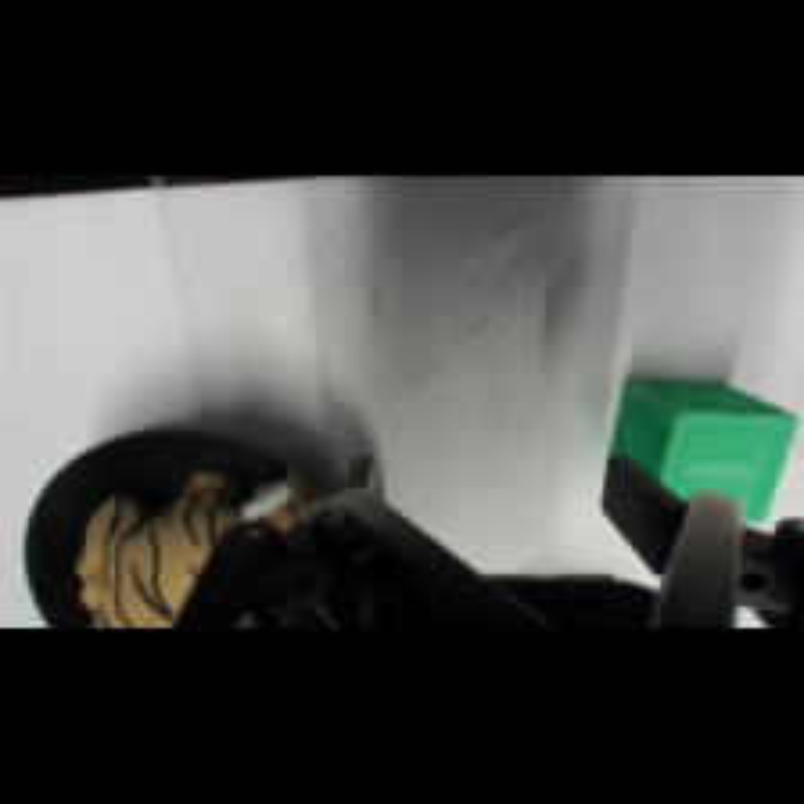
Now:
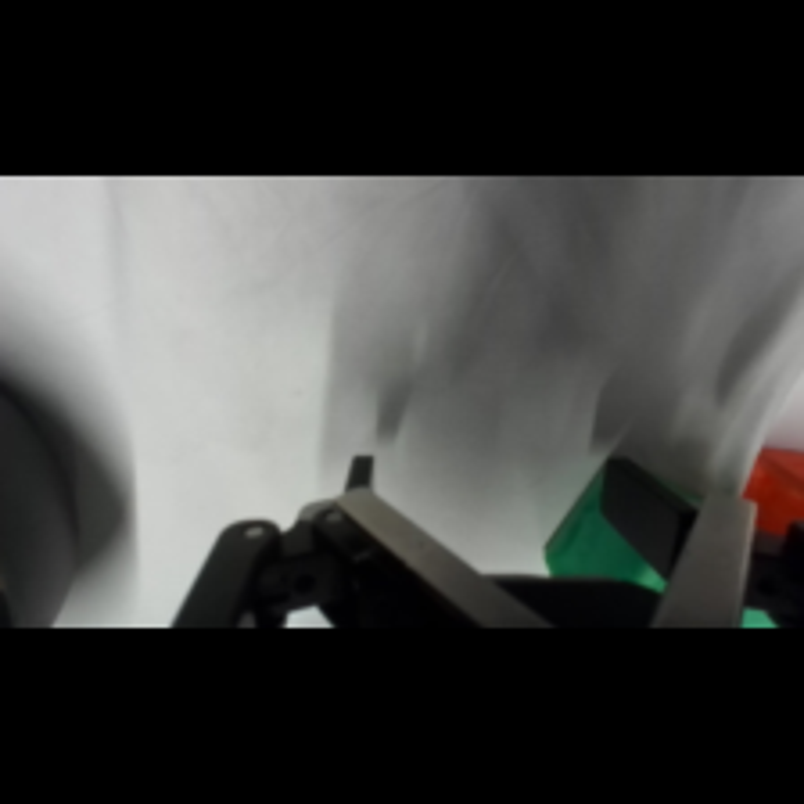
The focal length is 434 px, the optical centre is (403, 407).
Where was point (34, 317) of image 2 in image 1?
[316, 384]
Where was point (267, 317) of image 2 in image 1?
[489, 351]
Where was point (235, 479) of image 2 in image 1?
[468, 473]
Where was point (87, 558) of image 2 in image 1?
hidden
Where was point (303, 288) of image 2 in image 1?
[514, 326]
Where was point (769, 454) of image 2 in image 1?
out of view
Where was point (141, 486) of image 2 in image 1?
[397, 493]
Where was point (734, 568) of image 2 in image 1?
on the gripper
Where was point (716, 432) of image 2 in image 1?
out of view
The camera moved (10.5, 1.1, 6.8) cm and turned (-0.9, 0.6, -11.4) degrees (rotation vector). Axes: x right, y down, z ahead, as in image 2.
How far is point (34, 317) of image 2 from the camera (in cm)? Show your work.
In image 1: (316, 384)
Lens distortion: small
Without the rotation = (316, 384) rotated by (0.9, -0.6, 11.4) degrees = (318, 360)
Shift in x = 318 - 34 = 284 px
Pixels from centre = 318 - 403 = -85 px
Depth = (focal length × move right - pixels from centre × move ahead) / shift = (434 × 10.5 - (-85) × 6.8) / 284 = (4557 - (-578)) / 284 = 5135 / 284 = 18.1 cm
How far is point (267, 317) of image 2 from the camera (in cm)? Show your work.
In image 1: (489, 351)
Lens distortion: small
Without the rotation = (489, 351) rotated by (0.9, -0.6, 11.4) degrees = (495, 362)
Shift in x = 495 - 267 = 228 px
Pixels from centre = 495 - 403 = 92 px
Depth = (focal length × move right - pixels from centre × move ahead) / shift = (434 × 10.5 - 92 × 6.8) / 228 = (4557 - 625.6) / 228 = 3931.4 / 228 = 17.2 cm
